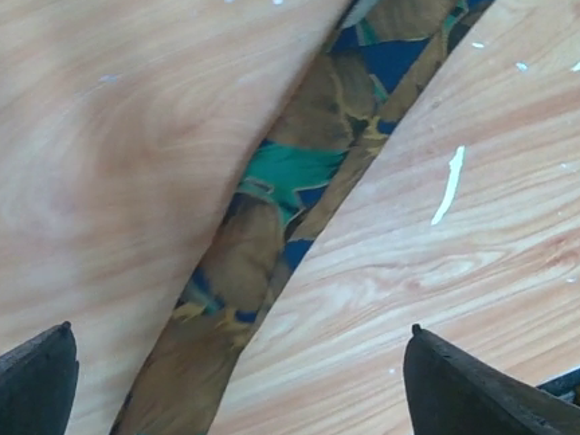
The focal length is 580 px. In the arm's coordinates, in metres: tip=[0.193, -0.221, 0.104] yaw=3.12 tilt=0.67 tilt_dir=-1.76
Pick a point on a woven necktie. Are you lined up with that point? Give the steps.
Woven necktie: at (407, 22)
Where the gripper would land if lowered straight down: (215, 271)
Error right in the image ≈ 0.069 m
Error up in the image ≈ 0.092 m
Image right, in the arm's axes = (cos(yaw), sin(yaw)) = (cos(3.12), sin(3.12)) = (-1.000, 0.022)
Image up, in the arm's axes = (-sin(yaw), cos(yaw)) = (-0.022, -1.000)
Move = error right × image right + error up × image up = 0.069 × (-1.000, 0.022) + 0.092 × (-0.022, -1.000) = (-0.071, -0.090) m
New position = tip + move = (0.193, -0.221) + (-0.071, -0.090) = (0.122, -0.311) m
Distance to move = √((-0.071)² + (-0.090)²) = 0.115 m
Lined up (within 0.02 m)? 0.115 ≥ 0.02, so no
